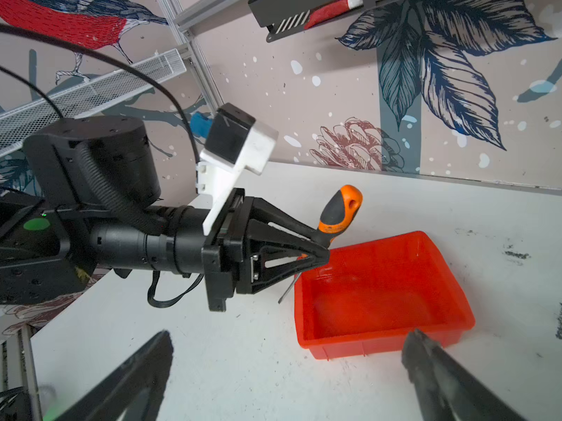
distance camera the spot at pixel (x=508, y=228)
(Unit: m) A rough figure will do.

0.36 metres

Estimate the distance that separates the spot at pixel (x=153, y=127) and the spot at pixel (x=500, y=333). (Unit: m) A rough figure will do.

0.86 metres

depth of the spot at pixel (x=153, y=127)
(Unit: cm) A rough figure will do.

72 centimetres

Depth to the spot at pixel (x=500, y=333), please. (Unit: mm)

272 millimetres

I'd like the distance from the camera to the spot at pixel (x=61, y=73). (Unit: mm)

554 millimetres

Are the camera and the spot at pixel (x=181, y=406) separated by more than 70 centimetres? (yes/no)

no

